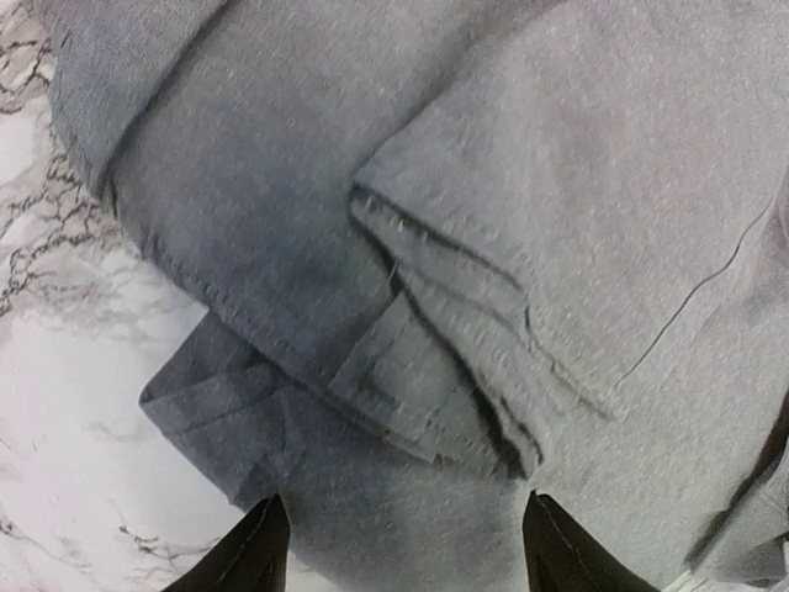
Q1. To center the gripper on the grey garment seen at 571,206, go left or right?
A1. Right, judging by the image.

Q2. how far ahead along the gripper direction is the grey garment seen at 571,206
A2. 39 mm ahead.

